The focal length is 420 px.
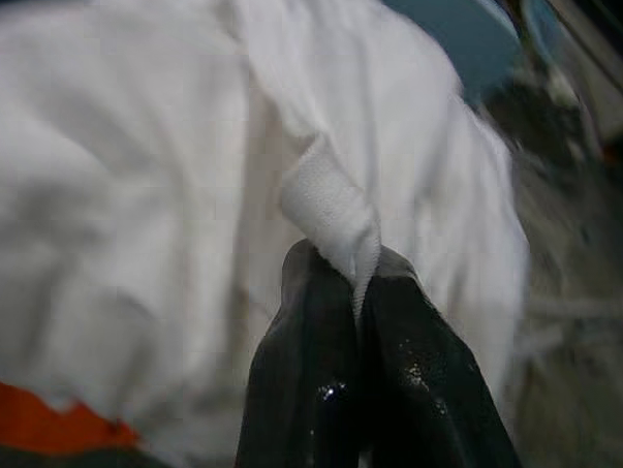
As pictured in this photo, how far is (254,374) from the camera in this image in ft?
0.211

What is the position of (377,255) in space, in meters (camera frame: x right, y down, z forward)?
(0.012, 0.004, 0.074)

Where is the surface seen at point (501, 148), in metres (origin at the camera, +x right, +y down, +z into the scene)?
(0.097, -0.044, 0.213)

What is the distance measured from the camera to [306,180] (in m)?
0.078

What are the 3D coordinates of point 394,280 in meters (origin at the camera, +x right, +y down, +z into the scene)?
(0.014, 0.008, 0.070)

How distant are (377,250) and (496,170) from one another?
0.144 meters

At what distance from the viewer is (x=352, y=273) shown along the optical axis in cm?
7.1

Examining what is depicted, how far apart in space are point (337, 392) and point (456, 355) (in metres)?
0.019

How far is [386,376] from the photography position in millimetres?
60

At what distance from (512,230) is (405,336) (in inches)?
5.71

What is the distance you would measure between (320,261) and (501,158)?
0.167m

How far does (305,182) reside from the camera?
0.257 ft

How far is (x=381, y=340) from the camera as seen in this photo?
6.2 cm

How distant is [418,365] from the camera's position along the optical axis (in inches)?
2.34

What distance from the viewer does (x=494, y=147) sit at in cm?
20.4

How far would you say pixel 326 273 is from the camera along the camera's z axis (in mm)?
71

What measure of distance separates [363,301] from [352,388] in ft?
0.049
